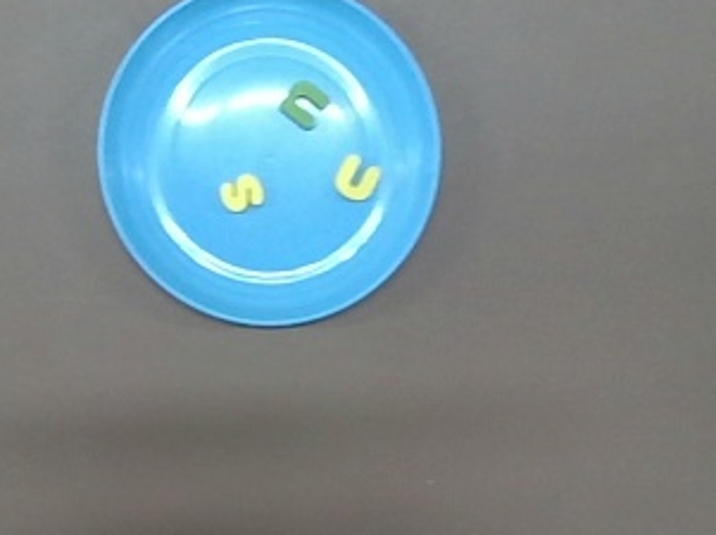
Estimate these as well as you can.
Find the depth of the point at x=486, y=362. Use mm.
588mm
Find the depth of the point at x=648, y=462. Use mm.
605mm
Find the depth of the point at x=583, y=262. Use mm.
590mm
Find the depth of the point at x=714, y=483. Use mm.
612mm
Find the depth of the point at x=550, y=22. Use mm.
576mm
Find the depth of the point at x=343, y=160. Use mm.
562mm
